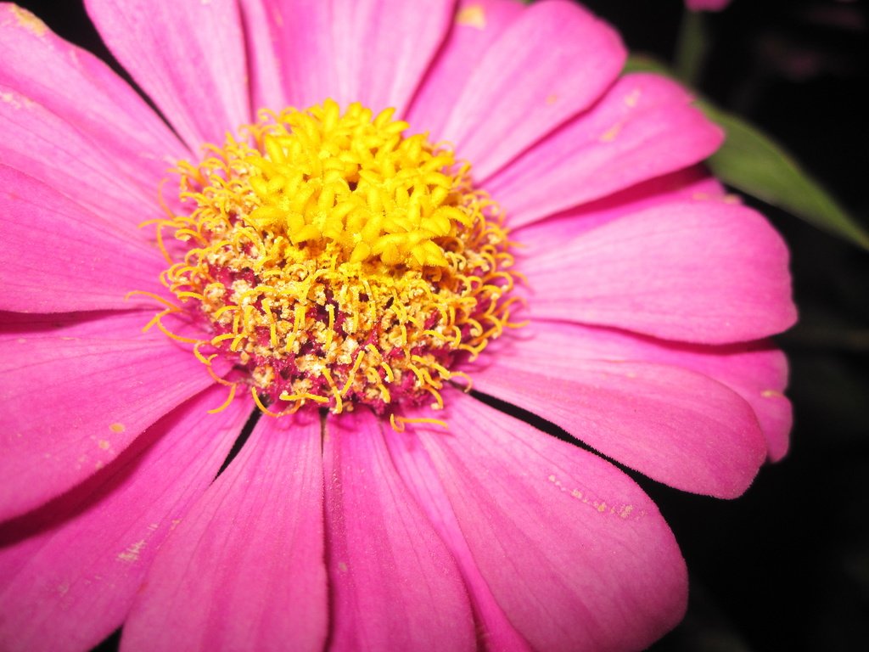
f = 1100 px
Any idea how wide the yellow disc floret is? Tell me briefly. The yellow disc floret is roughly 0.024 meters across.
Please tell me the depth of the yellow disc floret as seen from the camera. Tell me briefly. The estimated depth of the yellow disc floret from the camera is 0.073 meters.
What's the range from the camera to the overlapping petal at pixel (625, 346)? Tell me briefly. The overlapping petal at pixel (625, 346) appears at a camera distance of 0.081 meters.
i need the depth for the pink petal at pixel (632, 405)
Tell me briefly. From the lens, the pink petal at pixel (632, 405) is about 0.074 meters away.
